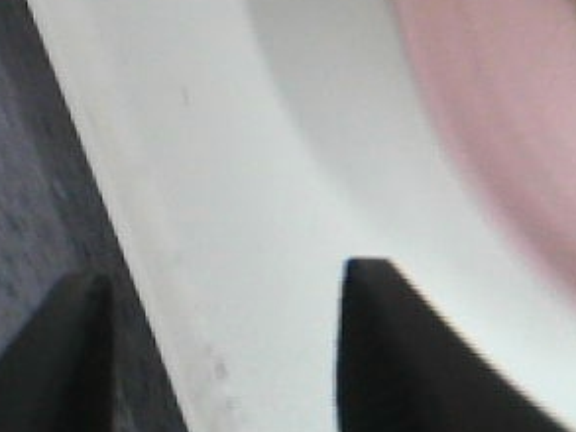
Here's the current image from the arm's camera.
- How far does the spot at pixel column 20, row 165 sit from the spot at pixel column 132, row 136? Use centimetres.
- 3.0 centimetres
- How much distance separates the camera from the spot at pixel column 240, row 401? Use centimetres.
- 21.8 centimetres
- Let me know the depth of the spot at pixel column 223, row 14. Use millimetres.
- 213 millimetres
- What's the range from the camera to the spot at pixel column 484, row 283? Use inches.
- 8.4 inches
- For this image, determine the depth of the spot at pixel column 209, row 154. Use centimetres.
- 21.6 centimetres
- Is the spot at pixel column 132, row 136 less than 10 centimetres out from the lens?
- no
